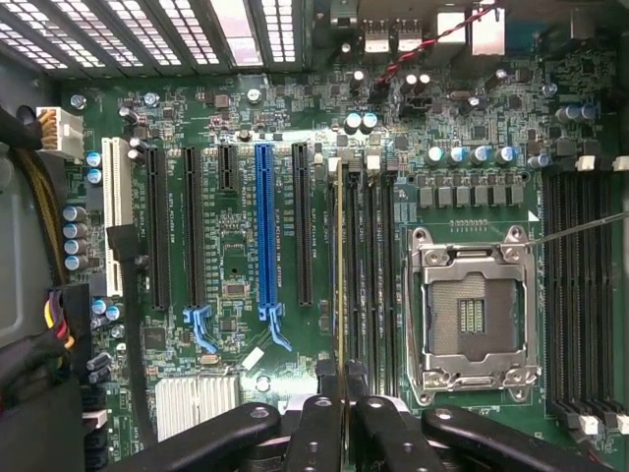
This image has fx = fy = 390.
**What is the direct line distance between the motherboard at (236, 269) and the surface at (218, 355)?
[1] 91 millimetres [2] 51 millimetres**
2

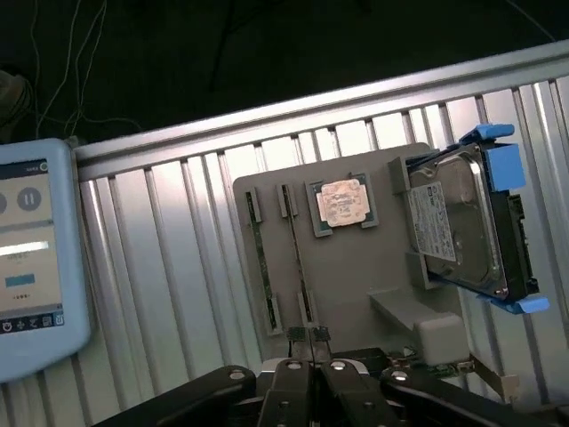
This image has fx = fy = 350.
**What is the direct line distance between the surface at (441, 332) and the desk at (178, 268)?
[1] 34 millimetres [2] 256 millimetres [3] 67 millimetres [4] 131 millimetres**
2

